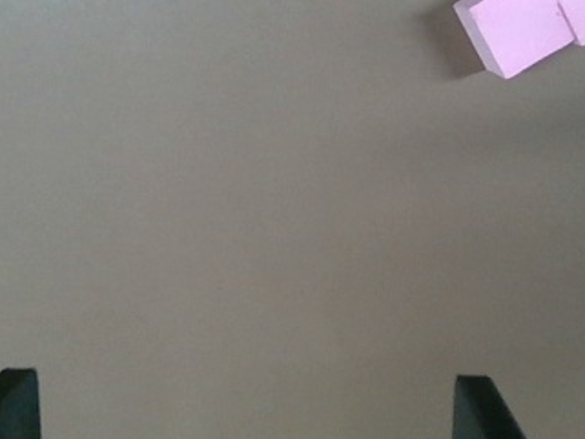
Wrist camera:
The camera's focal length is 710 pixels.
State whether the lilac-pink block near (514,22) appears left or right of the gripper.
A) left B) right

B)

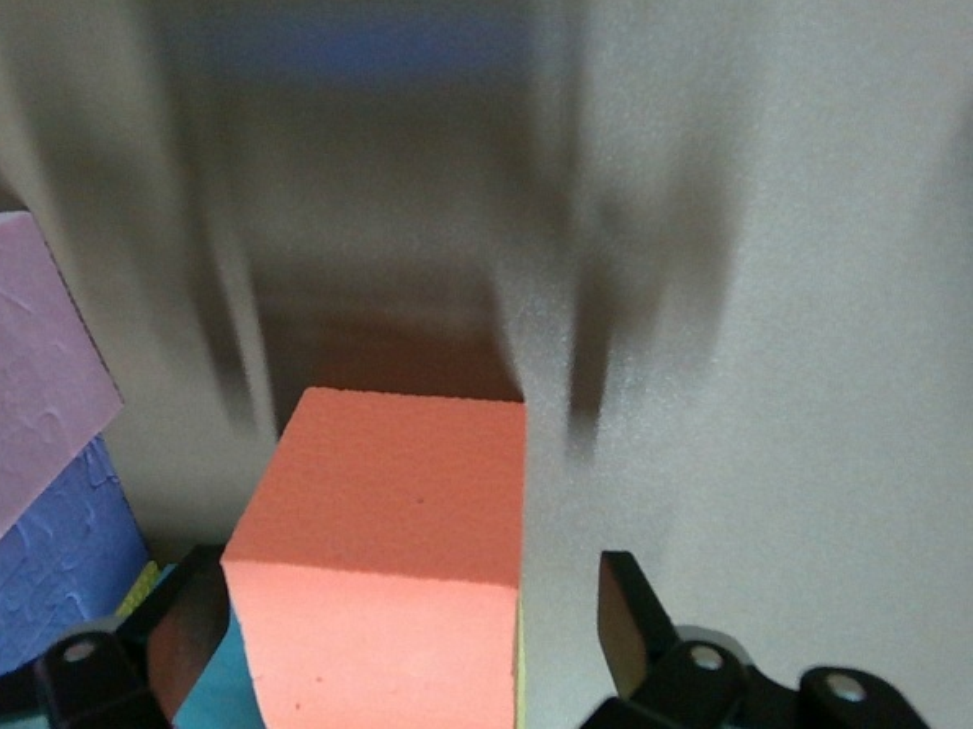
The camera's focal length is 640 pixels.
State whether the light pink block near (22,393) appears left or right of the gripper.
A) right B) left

B)

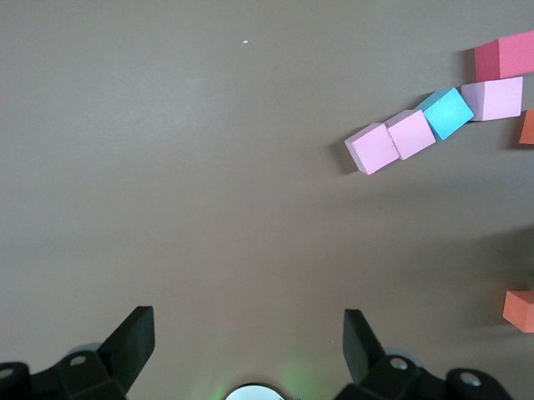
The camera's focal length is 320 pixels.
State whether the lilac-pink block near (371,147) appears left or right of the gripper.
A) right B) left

A)

